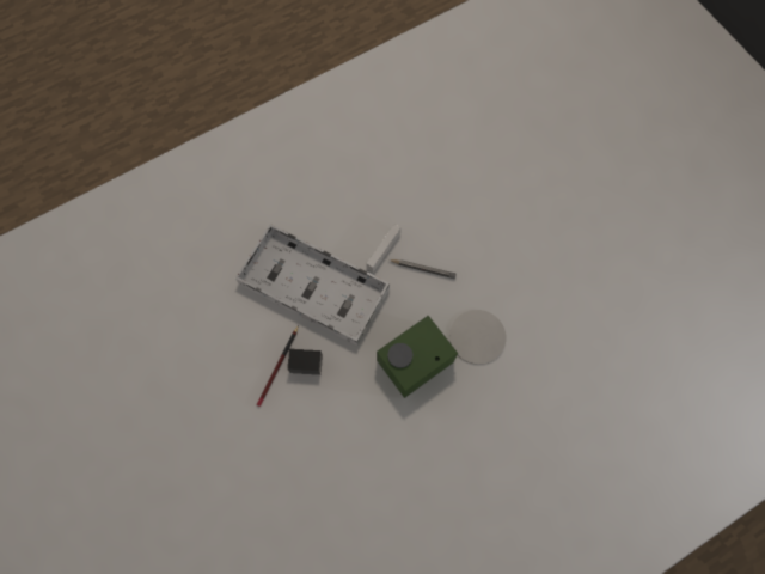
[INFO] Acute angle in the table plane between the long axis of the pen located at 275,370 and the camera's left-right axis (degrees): 66 degrees
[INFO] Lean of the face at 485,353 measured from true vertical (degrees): 90 degrees
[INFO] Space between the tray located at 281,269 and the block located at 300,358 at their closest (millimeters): 41 millimetres
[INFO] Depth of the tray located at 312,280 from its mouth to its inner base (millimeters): 26 millimetres
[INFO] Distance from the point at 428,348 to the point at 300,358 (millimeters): 205 millimetres
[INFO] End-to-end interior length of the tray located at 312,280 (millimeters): 225 millimetres
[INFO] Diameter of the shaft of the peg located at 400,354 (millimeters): 38 millimetres
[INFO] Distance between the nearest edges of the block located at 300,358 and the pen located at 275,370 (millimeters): 7 millimetres
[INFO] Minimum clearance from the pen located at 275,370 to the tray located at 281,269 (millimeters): 16 millimetres
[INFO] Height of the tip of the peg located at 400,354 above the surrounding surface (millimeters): 6 millimetres
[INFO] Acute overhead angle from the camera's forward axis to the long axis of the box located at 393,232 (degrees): 34 degrees
